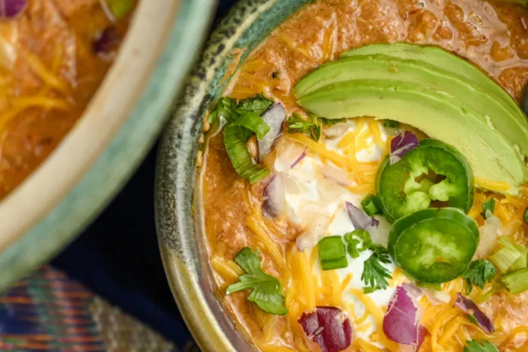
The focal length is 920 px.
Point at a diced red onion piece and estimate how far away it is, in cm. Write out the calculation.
Position in the image: (403, 317)
Opposite edges: (403, 343), (404, 283)
Span in the image = √((404 − 403)² + (343 − 283)²) = 60 px
Actual span ≈ 1.8 cm
Distance from the camera = focal length × actual span ÷ span in the image = 920 × 1.8 ÷ 60 = 27.6 cm
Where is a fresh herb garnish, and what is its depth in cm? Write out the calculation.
Position in the image: (242, 131)
Opposite edges: (234, 100), (249, 182)
Span in the image = √((249 − 234)² + (182 − 100)²) = 83 px
Actual span ≈ 2.4 cm
Distance from the camera = focal length × actual span ÷ span in the image = 920 × 2.4 ÷ 83 = 26.6 cm
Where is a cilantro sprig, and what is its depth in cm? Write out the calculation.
Position in the image: (258, 283)
Opposite edges: (237, 253), (281, 315)
Span in the image = √((281 − 237)² + (315 − 253)²) = 76 px
Actual span ≈ 2.2 cm
Distance from the camera = focal length × actual span ÷ span in the image = 920 × 2.2 ÷ 76 = 26.6 cm
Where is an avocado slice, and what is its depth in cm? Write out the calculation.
Position in the image: (433, 81)
Opposite edges: (319, 67), (527, 119)
Span in the image = √((527 − 319)² + (119 − 67)²) = 214 px
Actual span ≈ 6.1 cm
Distance from the camera = focal length × actual span ÷ span in the image = 920 × 6.1 ÷ 214 = 26.2 cm
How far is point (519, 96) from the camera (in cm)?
27.7
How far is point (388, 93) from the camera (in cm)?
26.1
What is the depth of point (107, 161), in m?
0.206
